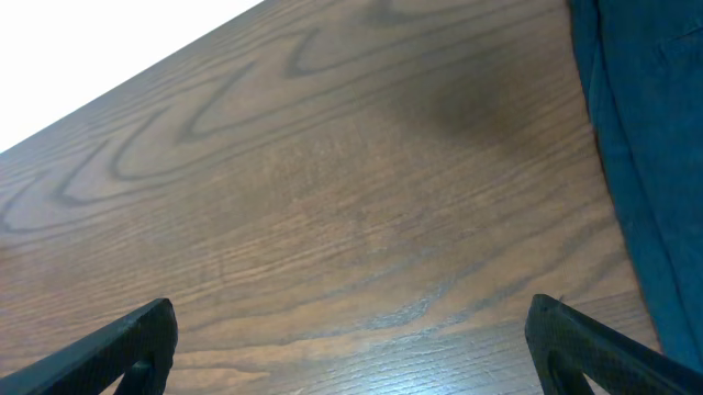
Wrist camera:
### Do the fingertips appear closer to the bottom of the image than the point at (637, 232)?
Yes

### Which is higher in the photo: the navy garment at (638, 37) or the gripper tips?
The navy garment at (638, 37)

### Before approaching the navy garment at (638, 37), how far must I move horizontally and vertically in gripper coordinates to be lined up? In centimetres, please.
Right by 19.0 centimetres and up by 7.0 centimetres

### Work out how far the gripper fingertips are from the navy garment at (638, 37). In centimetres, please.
About 27.4 centimetres

